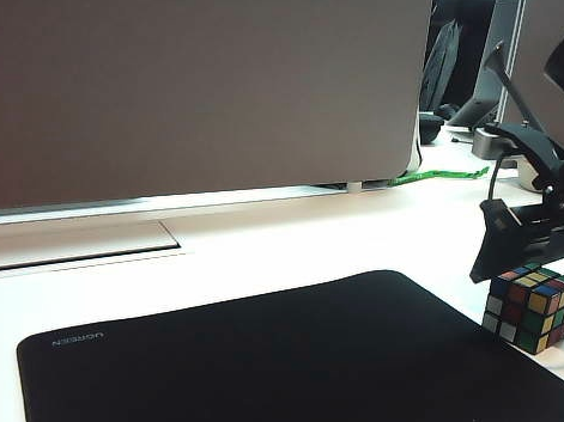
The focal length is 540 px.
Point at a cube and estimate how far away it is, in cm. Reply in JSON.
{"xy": [531, 301], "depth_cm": 45.6}
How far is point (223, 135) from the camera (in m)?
0.709
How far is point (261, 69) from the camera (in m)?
0.699
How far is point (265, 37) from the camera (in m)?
0.685
